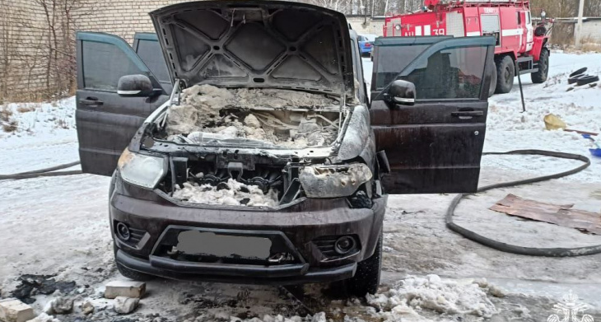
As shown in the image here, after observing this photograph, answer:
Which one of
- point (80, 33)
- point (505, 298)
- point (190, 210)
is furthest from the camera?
point (80, 33)

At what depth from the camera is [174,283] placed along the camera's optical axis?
3195 mm

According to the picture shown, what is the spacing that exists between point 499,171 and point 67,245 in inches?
222

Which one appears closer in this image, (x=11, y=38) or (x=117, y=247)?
(x=117, y=247)

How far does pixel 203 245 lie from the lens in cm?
244

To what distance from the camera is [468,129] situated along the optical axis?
3.88 metres

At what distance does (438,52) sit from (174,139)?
8.02 ft

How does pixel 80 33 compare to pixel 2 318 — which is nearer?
pixel 2 318

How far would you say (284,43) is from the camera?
3723mm

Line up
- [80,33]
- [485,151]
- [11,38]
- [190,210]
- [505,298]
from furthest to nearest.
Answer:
[11,38] → [485,151] → [80,33] → [505,298] → [190,210]

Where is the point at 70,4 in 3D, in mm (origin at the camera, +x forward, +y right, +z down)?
(14308, -7388, -5021)

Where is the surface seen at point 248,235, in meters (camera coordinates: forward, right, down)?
(2.42, -0.28, 0.39)

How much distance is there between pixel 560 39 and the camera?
1286 inches

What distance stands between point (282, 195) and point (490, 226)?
9.10ft

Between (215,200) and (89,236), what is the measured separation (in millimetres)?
1967

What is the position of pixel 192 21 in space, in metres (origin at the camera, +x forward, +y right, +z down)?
(3.62, -0.87, -1.13)

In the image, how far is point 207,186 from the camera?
9.03 feet

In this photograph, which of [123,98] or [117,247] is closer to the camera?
[117,247]

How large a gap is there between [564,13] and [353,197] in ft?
135

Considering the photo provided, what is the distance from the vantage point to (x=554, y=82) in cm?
1532

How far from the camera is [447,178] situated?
3.99m

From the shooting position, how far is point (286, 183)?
2.70 metres

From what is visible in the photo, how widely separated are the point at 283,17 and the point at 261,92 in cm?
66
